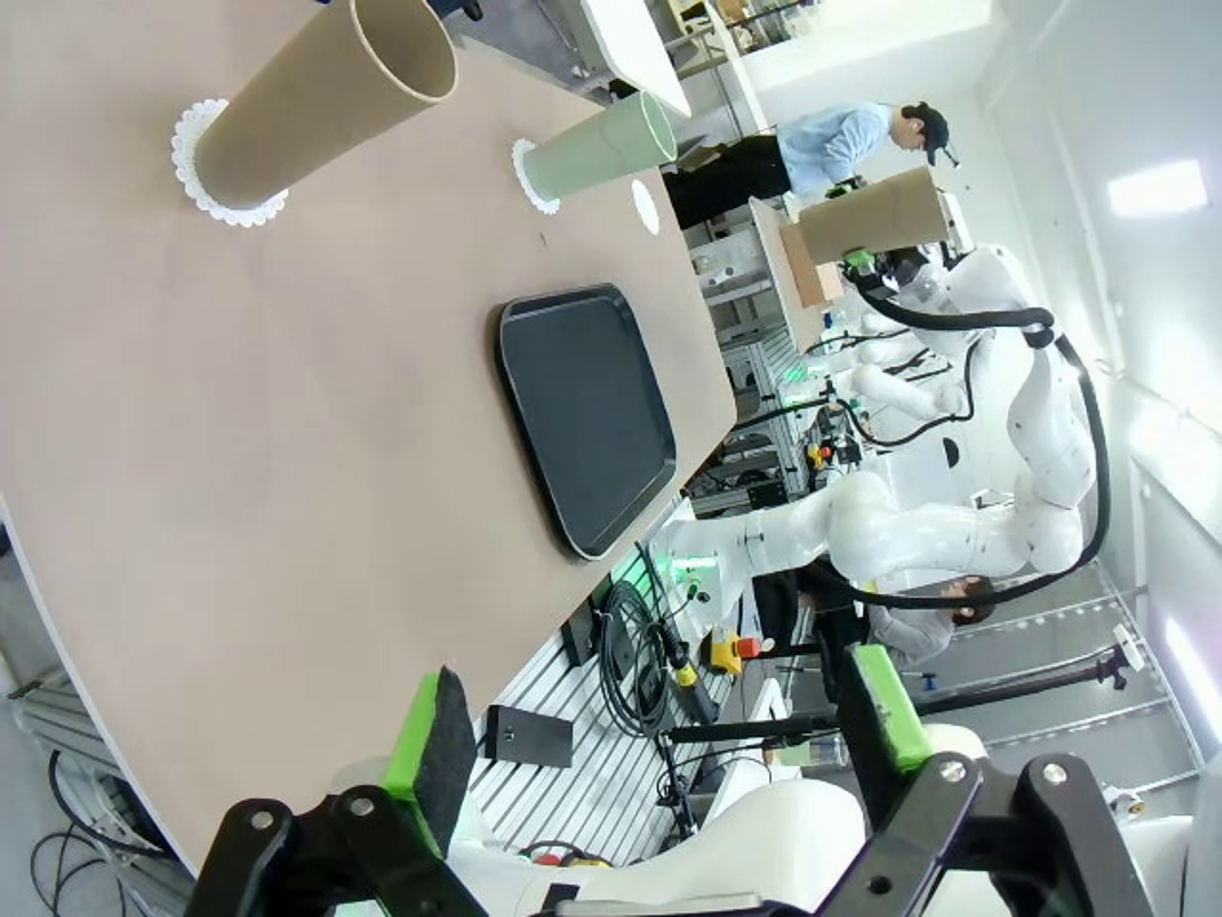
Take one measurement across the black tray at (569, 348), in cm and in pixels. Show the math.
Real size ≈ 26.4 cm
Edges: (551, 295), (628, 525)
Size in pixels = √((628 − 551)² + (525 − 295)²) = 243 px
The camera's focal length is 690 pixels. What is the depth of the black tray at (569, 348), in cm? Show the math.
Distance = focal length × real size / size in pixels = 690 × 26.4 / 243 = 75.0 cm
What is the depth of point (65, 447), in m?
0.252
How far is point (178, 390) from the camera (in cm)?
31.9
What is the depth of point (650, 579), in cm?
112.3
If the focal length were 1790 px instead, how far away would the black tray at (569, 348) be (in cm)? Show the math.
Distance = focal length × real size / size in pixels = 1790 × 26.4 / 243 = 194.5 cm
